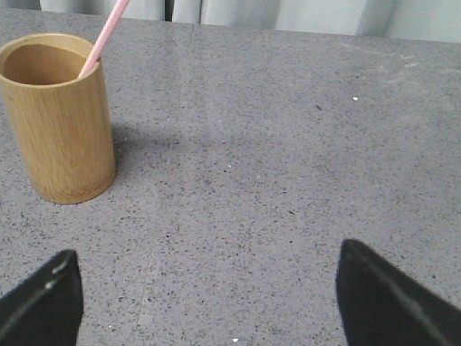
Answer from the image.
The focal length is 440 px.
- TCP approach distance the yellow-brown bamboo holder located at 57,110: 222 millimeters
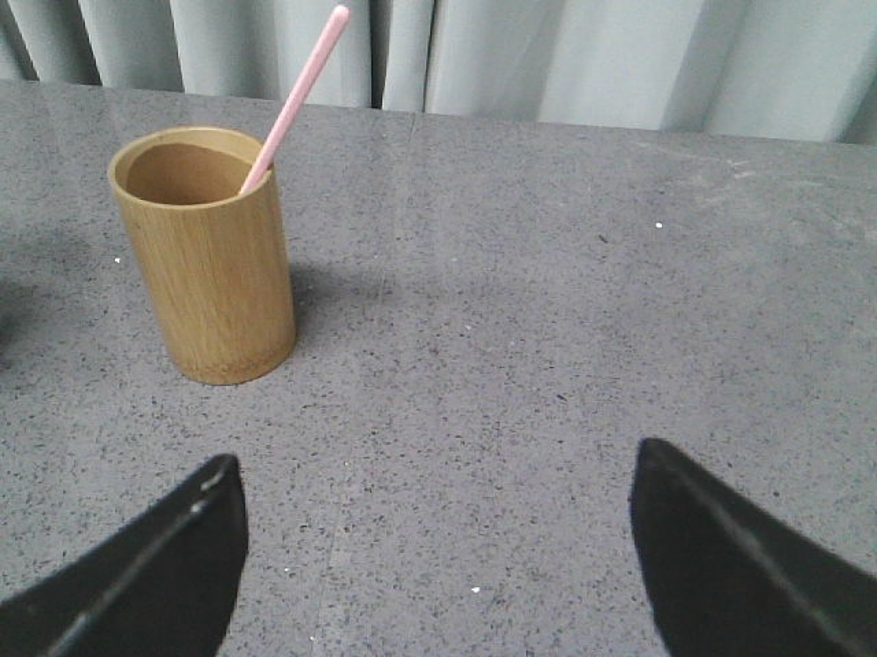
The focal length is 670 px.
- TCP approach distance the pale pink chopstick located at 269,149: 247 millimeters
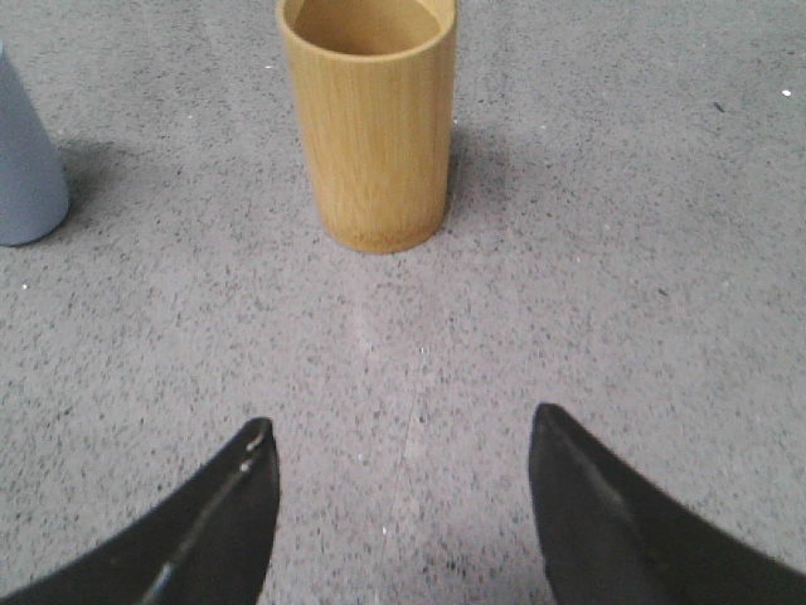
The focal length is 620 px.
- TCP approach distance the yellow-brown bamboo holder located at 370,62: 171 millimeters
